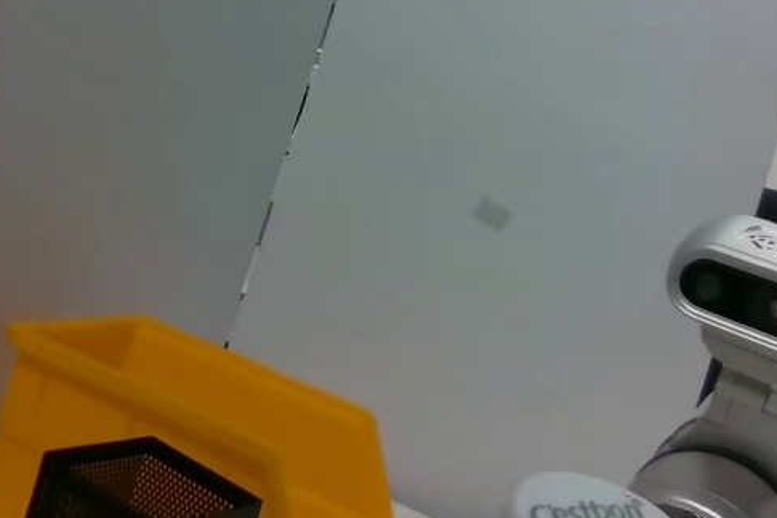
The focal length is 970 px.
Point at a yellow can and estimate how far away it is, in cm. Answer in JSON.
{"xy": [185, 411], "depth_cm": 50.4}
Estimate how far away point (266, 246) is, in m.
0.91
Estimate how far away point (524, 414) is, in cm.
83.5
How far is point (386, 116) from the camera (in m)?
0.89
